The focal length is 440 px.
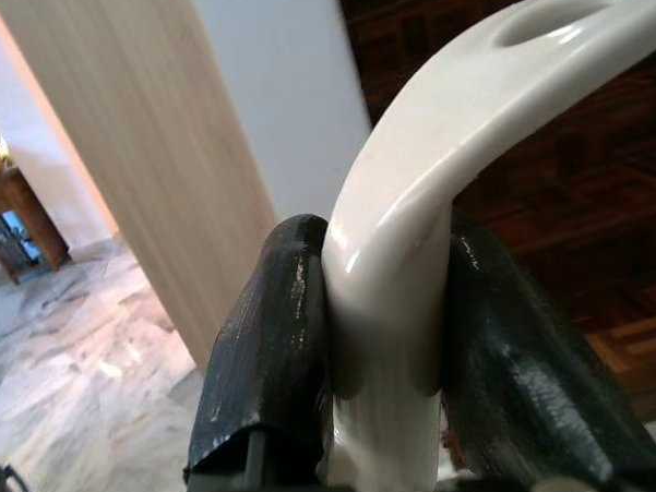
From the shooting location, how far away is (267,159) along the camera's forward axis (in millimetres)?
497

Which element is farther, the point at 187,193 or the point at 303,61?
the point at 187,193

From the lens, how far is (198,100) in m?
0.901

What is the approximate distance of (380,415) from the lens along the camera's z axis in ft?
0.257

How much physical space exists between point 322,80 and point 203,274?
74.7cm

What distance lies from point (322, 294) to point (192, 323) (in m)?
1.180

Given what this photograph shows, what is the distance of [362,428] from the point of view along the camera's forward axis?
0.081 meters

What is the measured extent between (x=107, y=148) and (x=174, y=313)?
44.7 cm

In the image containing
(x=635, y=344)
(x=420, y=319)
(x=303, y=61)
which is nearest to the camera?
(x=420, y=319)

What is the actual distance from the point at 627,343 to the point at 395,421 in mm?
886

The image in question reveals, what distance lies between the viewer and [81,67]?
34.52 inches

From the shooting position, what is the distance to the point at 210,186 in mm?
980

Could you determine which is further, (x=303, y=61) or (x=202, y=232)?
(x=202, y=232)

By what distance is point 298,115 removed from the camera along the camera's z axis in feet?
1.553

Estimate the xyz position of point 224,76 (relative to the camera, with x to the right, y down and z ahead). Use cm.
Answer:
(-10.7, -17.4, 45.3)

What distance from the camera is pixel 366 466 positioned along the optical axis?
8.7cm

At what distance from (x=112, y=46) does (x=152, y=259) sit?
1.553ft

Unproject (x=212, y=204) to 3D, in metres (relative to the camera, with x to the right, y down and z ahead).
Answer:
(-0.262, -0.094, 1.002)

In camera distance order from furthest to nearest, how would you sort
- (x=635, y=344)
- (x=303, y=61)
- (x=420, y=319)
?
(x=635, y=344) → (x=303, y=61) → (x=420, y=319)

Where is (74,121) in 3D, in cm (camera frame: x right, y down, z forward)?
(-52.9, -26.0, 91.7)

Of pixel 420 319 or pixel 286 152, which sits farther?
pixel 286 152

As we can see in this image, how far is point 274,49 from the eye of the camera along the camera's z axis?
441 mm
